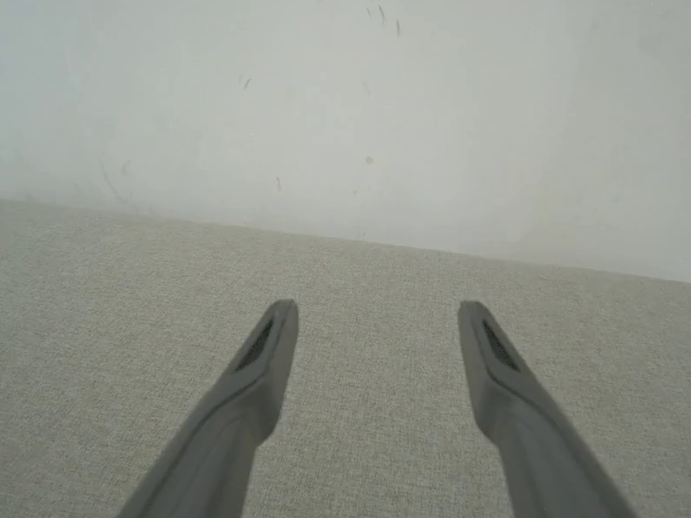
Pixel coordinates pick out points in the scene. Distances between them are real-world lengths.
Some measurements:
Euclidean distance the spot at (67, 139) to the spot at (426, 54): 0.52m
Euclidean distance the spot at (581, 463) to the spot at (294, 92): 0.52m
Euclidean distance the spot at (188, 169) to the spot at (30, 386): 0.40m
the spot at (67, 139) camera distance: 0.63m
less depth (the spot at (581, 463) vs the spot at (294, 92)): the spot at (581, 463)
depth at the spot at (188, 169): 0.61m
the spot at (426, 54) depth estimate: 0.46m
